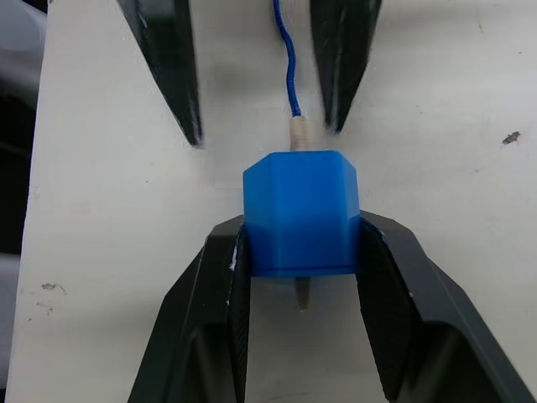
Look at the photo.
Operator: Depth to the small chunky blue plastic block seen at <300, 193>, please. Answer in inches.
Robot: Roughly 3.1 in
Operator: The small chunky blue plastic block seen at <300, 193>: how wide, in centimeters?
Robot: Roughly 2.9 cm
